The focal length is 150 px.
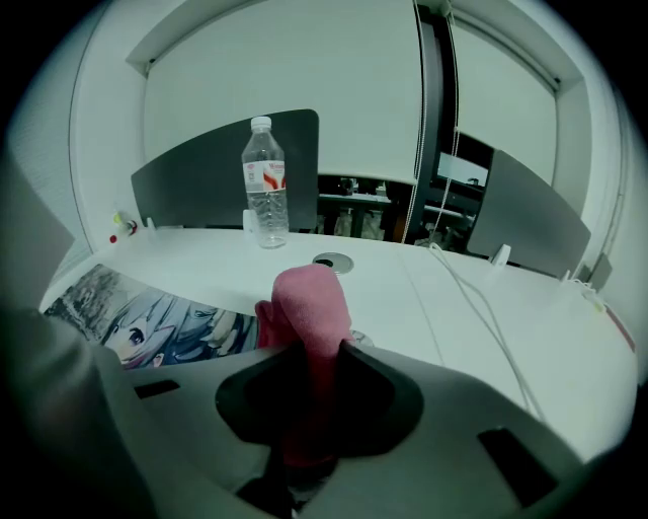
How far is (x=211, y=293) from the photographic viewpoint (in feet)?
0.574

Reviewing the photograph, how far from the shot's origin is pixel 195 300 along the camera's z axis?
0.526ft

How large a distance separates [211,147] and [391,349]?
1.601ft

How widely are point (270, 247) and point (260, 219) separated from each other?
0.057 metres

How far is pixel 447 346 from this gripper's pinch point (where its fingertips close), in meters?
0.136

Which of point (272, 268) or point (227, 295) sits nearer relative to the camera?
point (227, 295)

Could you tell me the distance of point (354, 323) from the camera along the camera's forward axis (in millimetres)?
149

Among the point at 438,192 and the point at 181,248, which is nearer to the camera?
the point at 181,248

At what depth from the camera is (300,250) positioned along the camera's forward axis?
11.18 inches

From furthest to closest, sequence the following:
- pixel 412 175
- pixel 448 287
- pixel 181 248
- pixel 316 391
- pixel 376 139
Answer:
pixel 412 175 → pixel 376 139 → pixel 181 248 → pixel 448 287 → pixel 316 391

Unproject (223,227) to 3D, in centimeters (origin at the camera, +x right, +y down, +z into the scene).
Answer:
(-28.8, -10.1, 38.9)

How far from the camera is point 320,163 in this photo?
16.53 inches

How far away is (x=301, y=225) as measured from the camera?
0.319m

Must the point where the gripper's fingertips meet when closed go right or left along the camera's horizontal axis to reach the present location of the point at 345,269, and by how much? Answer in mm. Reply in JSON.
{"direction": "right", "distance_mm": 41}

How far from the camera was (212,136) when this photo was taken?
0.241 metres

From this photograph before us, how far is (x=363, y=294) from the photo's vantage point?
0.187m

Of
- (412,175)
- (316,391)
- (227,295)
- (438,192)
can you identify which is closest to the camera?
(316,391)

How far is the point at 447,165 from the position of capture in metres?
0.424

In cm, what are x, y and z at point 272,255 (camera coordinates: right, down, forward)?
(-9.0, -1.2, 26.4)

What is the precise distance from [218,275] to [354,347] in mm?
221

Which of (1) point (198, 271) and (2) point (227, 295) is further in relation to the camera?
(1) point (198, 271)

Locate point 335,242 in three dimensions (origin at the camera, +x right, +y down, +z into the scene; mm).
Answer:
(25, -42, 319)

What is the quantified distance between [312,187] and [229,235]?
0.237m

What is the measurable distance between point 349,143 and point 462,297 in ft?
1.539

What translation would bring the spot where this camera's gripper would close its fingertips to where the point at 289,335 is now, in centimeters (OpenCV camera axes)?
(-2.0, 0.3, 0.5)

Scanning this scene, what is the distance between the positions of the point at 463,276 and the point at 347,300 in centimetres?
23.0

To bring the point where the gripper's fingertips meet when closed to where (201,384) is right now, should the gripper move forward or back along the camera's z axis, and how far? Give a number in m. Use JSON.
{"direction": "back", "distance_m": 0.071}
